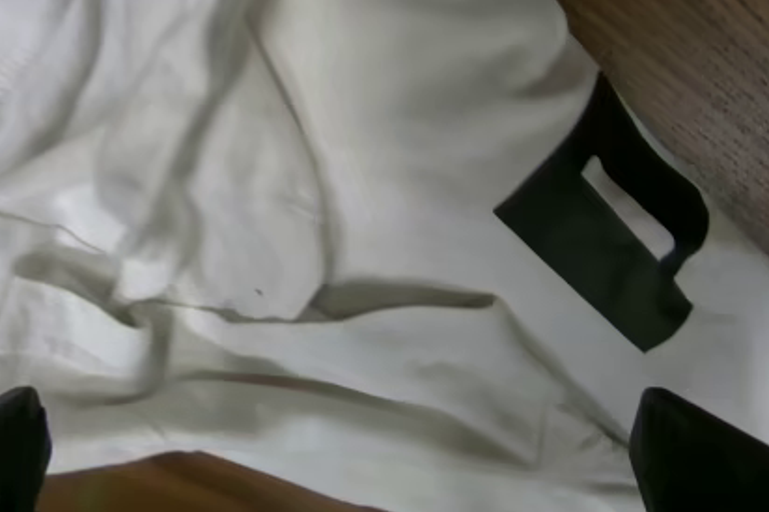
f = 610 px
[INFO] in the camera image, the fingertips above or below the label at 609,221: Below.
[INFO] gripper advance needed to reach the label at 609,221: 0.10 m.
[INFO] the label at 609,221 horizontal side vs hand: Right.
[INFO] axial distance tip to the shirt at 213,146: 0.09 m.
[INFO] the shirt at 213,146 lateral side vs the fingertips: Left.
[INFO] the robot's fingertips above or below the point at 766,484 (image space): Above.
